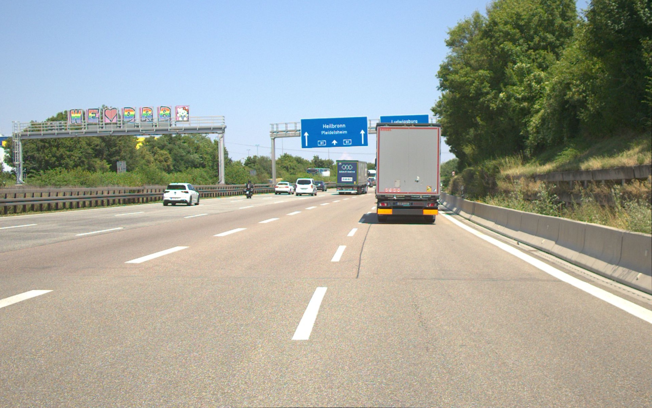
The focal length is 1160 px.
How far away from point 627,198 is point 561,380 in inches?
602

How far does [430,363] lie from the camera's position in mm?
10345

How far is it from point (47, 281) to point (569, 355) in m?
10.1

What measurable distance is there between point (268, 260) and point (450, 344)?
1268cm

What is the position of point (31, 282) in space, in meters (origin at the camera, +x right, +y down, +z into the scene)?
(-4.52, 1.27, 17.97)

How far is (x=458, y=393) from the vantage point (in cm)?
878

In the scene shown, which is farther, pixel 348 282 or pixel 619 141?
pixel 619 141

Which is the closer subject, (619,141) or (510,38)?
(619,141)

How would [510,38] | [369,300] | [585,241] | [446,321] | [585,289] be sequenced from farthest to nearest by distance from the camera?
[510,38]
[585,241]
[585,289]
[369,300]
[446,321]

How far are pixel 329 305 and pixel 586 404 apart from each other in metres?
7.05

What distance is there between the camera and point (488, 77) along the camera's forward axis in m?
58.0

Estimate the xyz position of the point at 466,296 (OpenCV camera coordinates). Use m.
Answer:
(2.02, 1.37, 16.52)

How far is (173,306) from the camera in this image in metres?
14.8

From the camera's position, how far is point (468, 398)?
28.4 ft

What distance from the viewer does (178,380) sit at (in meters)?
9.32

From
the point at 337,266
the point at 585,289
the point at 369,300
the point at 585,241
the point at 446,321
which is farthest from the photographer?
the point at 585,241

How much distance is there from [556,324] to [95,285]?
7.66 meters

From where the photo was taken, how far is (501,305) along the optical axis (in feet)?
50.3

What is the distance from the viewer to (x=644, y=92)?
31.0 meters

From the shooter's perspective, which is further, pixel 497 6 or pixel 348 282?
pixel 497 6

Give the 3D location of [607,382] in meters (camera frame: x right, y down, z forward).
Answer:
(2.30, 1.47, 9.43)

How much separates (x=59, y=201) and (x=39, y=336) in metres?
49.1

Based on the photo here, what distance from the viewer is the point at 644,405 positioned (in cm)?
848
